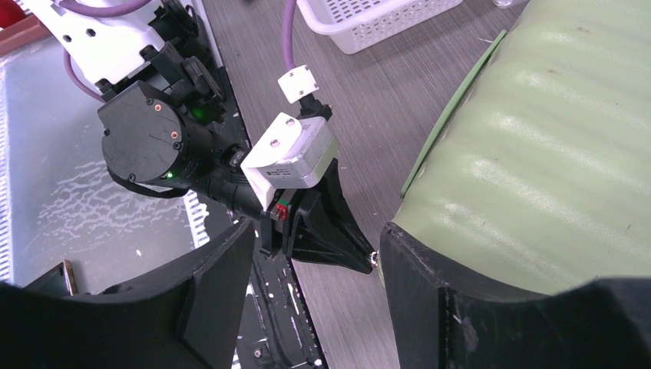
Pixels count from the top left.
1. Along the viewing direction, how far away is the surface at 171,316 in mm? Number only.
69
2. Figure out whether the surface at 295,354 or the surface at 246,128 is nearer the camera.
surface at 295,354
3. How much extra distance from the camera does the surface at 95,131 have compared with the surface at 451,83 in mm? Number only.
140
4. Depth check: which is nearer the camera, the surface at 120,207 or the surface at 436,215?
surface at 436,215
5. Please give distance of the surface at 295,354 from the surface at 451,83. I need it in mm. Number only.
415
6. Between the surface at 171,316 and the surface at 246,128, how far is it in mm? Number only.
478
